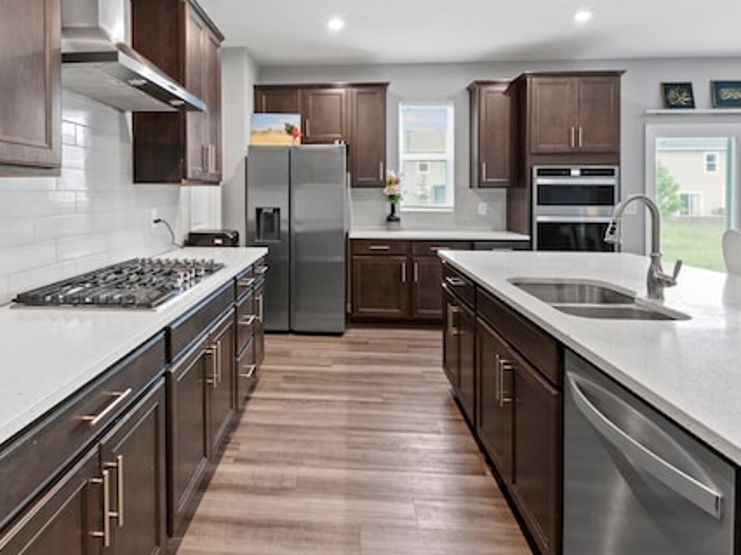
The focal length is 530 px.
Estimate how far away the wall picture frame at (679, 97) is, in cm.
538.3
